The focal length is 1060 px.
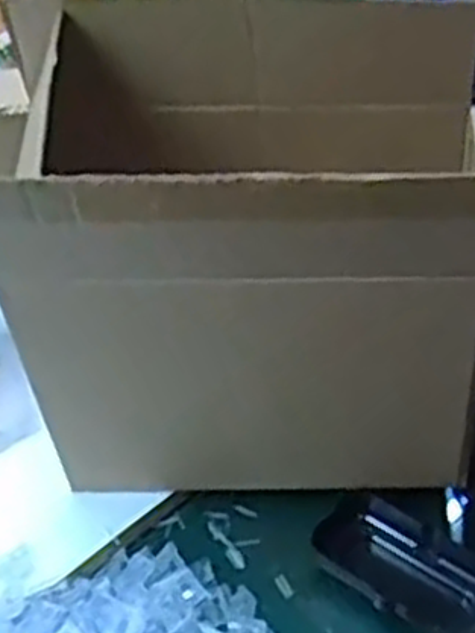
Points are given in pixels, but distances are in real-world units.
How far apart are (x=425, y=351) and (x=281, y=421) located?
9.3cm

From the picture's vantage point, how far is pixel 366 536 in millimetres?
581

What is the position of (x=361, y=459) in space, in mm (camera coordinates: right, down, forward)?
(67, 76, 565)

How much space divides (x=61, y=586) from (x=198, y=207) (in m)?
0.23

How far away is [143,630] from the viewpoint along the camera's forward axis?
20.91 inches

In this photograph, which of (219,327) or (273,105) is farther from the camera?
(273,105)

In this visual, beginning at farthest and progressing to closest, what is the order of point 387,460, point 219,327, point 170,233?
1. point 387,460
2. point 219,327
3. point 170,233

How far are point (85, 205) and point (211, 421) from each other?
15.5 cm

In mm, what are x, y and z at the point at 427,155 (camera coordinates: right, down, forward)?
(99, -83, 566)

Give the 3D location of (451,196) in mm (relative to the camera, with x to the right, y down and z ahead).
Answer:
(86, -48, 432)

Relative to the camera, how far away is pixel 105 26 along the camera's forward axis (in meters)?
0.53

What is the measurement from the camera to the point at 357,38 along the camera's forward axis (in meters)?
0.54

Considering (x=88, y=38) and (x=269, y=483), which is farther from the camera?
(x=269, y=483)

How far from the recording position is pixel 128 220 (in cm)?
45.4

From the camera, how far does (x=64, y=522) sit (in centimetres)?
58.9

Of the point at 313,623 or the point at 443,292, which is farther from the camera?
the point at 313,623

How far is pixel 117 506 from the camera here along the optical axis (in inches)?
23.43

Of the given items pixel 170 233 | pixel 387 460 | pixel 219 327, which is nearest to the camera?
pixel 170 233

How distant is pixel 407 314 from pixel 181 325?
4.18 inches

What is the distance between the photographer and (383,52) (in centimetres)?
53.7

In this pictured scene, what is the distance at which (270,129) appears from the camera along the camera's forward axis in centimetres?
56.9

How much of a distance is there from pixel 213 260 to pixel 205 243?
0.01 metres

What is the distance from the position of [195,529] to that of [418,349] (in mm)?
180
